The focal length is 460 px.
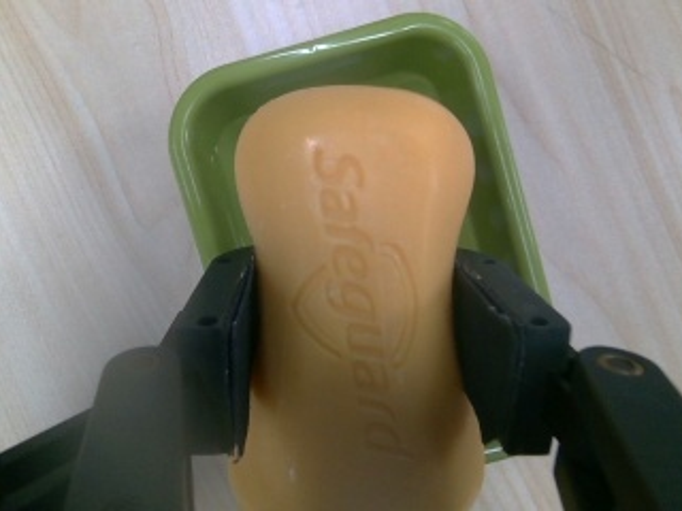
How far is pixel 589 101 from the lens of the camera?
0.17 metres

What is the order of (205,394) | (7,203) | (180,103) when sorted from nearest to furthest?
(205,394) < (180,103) < (7,203)

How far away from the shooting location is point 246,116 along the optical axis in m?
0.15

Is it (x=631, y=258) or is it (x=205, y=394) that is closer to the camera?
(x=205, y=394)

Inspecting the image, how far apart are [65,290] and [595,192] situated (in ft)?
0.64

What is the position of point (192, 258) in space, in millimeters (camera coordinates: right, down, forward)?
(-53, 1, 162)

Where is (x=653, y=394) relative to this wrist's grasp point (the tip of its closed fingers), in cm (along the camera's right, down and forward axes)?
(3.8, 1.2, -5.1)

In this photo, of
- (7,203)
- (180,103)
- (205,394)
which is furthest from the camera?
(7,203)

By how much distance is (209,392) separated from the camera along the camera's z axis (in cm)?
7.1

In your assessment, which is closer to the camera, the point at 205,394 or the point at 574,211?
the point at 205,394

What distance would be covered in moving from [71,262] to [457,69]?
0.14 meters

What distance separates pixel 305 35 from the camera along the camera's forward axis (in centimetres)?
16.1

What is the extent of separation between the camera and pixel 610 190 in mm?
173

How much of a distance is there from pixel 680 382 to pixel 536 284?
9.1 cm

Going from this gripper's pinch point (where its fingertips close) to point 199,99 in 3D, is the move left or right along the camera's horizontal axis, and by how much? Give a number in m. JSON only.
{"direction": "left", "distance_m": 0.042}

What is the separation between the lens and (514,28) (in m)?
0.17

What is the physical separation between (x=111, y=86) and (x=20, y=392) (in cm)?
11.6

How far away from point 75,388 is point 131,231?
0.06 m

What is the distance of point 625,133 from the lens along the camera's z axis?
172 millimetres

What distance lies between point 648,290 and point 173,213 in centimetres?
17.4

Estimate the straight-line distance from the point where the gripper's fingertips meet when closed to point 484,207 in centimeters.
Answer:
5.5

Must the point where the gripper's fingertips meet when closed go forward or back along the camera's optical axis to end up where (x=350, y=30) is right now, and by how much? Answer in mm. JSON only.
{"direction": "forward", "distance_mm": 19}

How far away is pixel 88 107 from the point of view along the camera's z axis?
6.22 inches

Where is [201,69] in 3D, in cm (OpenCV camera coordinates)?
(-4.9, -6.5, 15.9)

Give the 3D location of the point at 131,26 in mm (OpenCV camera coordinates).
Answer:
(-74, -81, 158)

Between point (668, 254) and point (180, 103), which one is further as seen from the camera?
point (668, 254)

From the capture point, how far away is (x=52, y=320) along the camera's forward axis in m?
0.16
